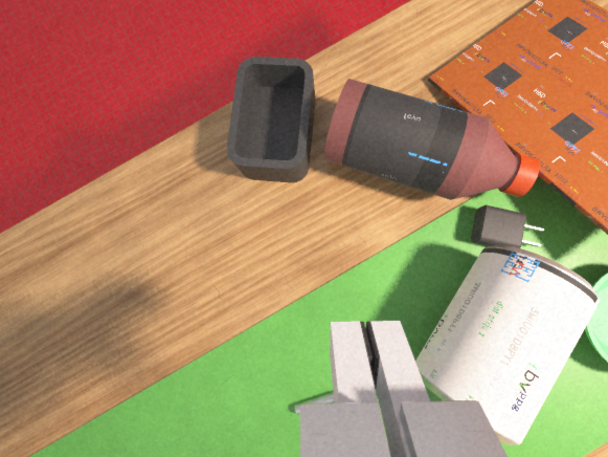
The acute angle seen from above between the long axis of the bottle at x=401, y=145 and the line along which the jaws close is 21 degrees.
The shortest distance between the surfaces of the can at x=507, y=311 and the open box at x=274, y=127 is 151mm.
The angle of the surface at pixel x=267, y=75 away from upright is 0 degrees.
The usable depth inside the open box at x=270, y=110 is 33mm.
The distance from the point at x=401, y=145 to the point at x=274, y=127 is 122mm.
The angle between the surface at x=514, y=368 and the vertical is 87 degrees.
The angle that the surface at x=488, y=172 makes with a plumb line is 44 degrees.
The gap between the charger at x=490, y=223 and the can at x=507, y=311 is 7mm.
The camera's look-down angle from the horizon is 80 degrees.
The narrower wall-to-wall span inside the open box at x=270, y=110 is 51mm.
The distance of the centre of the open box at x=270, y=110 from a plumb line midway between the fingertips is 167mm.
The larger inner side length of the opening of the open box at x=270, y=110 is 82mm.
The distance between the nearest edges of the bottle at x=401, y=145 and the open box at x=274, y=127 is 15mm.
